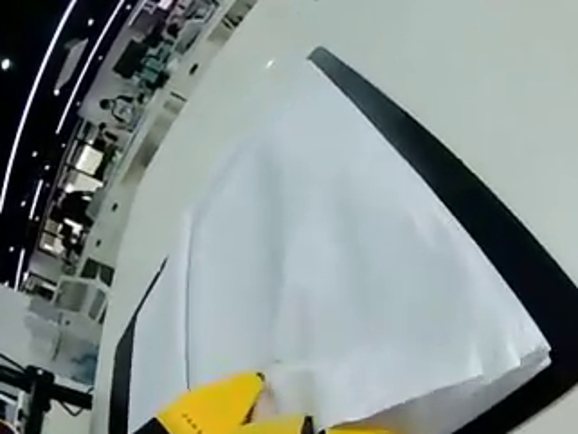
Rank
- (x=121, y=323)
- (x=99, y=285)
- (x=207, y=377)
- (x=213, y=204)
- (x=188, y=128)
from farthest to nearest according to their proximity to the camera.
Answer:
(x=99, y=285) → (x=188, y=128) → (x=121, y=323) → (x=213, y=204) → (x=207, y=377)

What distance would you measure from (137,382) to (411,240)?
13.57 inches

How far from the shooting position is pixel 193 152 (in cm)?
56.6

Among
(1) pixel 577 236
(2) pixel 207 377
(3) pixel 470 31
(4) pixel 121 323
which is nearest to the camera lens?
(1) pixel 577 236

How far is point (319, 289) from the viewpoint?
0.149m

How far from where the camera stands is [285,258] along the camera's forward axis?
0.599ft

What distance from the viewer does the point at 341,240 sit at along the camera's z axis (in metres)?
0.152

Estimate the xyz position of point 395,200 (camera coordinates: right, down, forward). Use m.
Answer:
(0.039, -0.006, 0.138)

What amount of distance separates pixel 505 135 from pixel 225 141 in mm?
352

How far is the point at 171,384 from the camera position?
0.251 meters

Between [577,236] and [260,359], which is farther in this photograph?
[260,359]

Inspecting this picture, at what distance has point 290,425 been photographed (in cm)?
9.5

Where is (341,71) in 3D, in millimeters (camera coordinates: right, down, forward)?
(36, -104, 253)

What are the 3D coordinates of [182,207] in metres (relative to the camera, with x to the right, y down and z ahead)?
(-0.134, -0.013, 0.467)

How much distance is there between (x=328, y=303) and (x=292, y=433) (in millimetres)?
58

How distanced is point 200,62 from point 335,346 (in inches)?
93.15

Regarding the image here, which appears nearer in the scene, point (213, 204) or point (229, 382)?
point (229, 382)

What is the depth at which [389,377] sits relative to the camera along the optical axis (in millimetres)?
100

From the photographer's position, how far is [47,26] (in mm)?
3686

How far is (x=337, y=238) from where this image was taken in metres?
0.155

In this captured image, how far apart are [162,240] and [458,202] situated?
1.439ft

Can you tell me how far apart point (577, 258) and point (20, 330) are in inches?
185.24

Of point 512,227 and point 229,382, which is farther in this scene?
point 229,382
